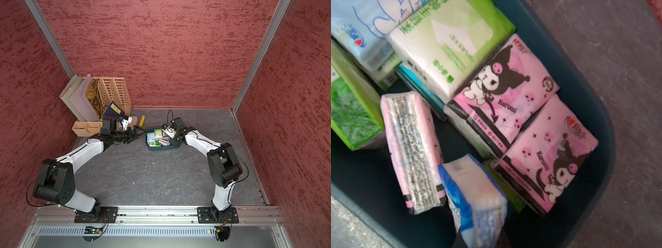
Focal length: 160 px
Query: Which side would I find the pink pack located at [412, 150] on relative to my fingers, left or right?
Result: Left.
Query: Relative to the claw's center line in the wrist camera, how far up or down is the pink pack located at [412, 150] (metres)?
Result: 0.035 m up.
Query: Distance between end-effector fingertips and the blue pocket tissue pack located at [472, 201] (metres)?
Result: 0.035 m.
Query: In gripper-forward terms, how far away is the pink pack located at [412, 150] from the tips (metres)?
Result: 0.030 m.
